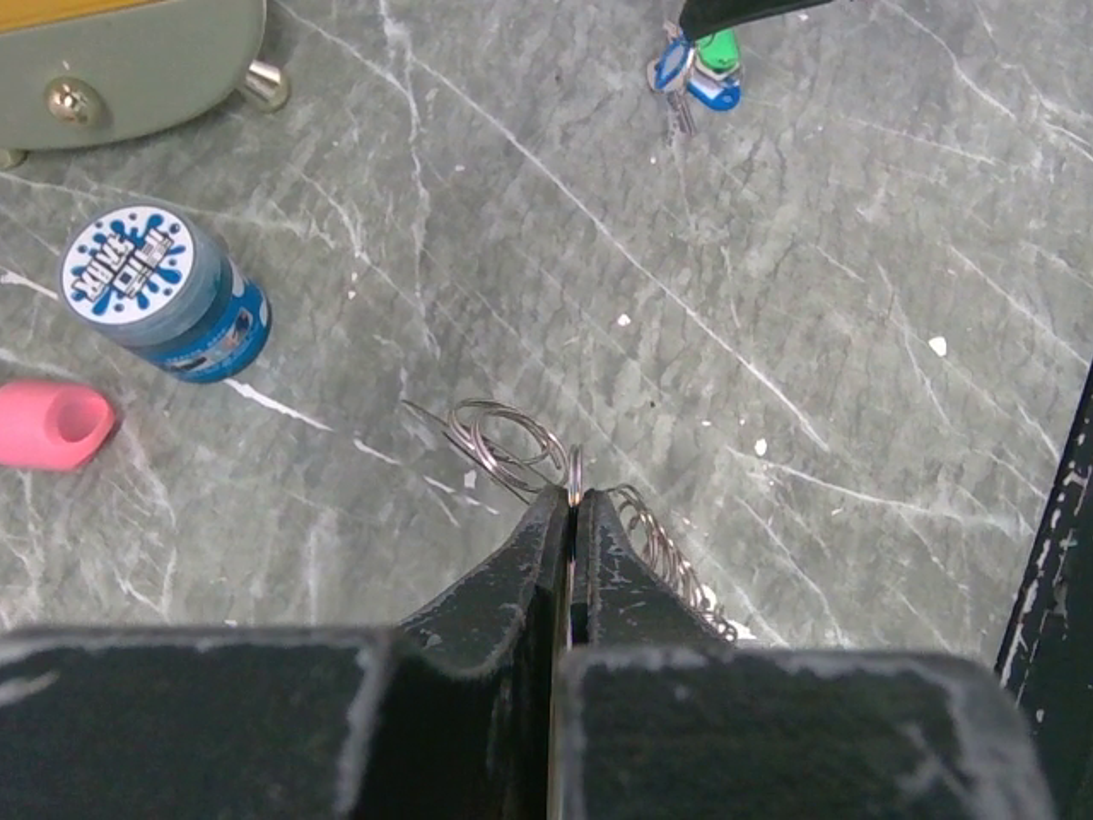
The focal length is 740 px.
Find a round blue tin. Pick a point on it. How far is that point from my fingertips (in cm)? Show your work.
Where the fingertips would meet: at (579, 501), depth ≈ 14.9 cm
Round blue tin: at (156, 289), depth ≈ 31.6 cm
Forward = object depth - fingertip depth = 31.6 - 14.9 = 16.7 cm
Right of the fingertips ≈ -19.0 cm
Down from the fingertips ≈ -7.2 cm
Total distance = √(forward² + right² + down²) = √(16.7² + (-19.0)² + (-7.2)²) = 26.3 cm
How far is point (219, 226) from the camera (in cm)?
40.5
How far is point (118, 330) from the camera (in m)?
0.314
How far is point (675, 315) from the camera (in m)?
0.380
